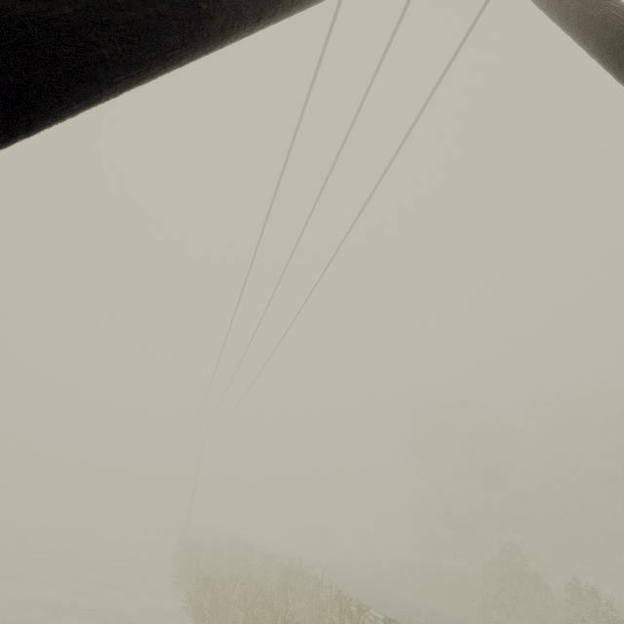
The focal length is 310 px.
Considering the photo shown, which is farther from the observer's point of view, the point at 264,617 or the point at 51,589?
the point at 51,589

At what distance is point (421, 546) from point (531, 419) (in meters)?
20.4

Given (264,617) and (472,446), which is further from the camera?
(472,446)

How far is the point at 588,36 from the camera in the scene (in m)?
1.98

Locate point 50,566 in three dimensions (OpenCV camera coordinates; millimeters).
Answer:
(-17175, 16727, 20469)

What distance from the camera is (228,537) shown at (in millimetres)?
29344

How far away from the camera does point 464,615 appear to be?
17219 millimetres

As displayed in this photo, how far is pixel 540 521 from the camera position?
2822cm

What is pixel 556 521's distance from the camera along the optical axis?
95.7ft

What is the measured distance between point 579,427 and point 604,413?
8.81ft

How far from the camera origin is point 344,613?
29.3ft

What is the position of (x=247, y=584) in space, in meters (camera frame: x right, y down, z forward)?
(-2.91, 12.22, 13.99)

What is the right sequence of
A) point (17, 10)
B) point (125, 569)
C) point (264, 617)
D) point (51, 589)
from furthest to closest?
point (125, 569) → point (51, 589) → point (264, 617) → point (17, 10)

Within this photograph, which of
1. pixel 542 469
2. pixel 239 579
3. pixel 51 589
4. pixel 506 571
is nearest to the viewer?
pixel 239 579

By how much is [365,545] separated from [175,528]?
91.9ft

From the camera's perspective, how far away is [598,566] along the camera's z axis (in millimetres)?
27375

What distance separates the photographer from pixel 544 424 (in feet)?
113

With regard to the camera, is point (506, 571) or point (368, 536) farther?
point (368, 536)

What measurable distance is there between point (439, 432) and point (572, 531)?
42.5 ft

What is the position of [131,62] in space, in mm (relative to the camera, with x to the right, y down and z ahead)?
(-369, -508, 636)
